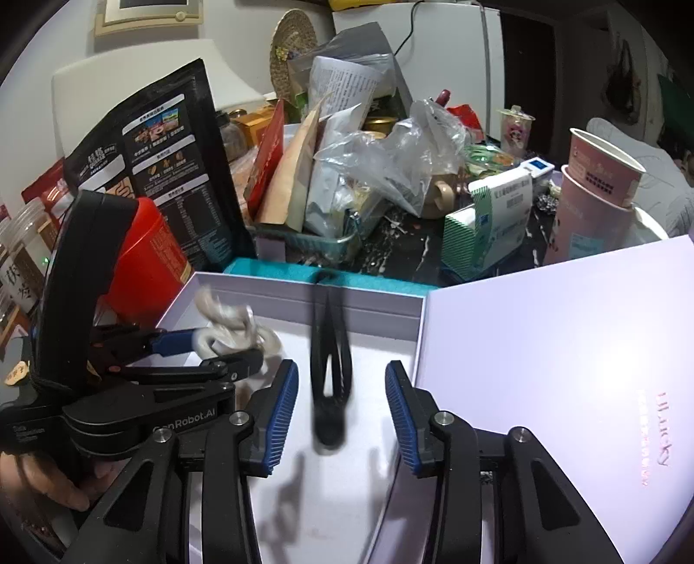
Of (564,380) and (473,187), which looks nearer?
(564,380)

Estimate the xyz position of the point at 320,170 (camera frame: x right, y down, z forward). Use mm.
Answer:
(-23, -138, 272)

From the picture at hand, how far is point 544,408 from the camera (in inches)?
3.32

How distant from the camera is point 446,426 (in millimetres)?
72

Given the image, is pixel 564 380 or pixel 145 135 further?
pixel 145 135

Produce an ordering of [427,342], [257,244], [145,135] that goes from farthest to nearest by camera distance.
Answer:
1. [257,244]
2. [145,135]
3. [427,342]

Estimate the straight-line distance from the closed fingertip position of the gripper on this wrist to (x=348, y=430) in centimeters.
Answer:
7.9

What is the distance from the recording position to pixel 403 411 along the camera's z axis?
85mm

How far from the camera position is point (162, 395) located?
0.091 meters

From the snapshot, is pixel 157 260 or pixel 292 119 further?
pixel 292 119

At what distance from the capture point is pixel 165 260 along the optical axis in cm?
21.1

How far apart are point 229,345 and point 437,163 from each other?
0.874 feet

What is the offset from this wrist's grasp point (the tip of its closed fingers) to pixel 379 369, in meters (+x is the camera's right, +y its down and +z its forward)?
(0.029, 0.022, 0.078)

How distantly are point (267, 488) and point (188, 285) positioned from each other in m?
0.199

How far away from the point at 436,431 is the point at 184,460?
0.079 meters

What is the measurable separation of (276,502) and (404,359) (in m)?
0.152

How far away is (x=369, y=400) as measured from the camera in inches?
7.53

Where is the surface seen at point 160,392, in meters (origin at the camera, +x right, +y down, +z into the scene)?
(-0.078, 0.042, 0.091)

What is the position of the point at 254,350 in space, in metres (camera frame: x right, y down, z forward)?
(-0.063, 0.039, 0.182)

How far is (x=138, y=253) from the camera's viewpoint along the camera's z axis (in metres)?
0.182

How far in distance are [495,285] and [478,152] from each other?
296 millimetres

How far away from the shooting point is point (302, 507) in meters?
0.141

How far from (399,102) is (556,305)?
1.339ft

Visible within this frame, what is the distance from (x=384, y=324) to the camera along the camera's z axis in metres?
0.213

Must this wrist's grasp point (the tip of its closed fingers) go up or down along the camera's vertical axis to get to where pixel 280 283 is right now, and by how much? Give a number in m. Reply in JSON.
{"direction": "up", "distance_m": 0.047}

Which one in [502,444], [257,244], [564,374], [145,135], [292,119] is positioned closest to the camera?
[502,444]

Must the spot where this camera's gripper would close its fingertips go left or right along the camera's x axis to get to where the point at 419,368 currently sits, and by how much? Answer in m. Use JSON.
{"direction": "right", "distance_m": 0.043}
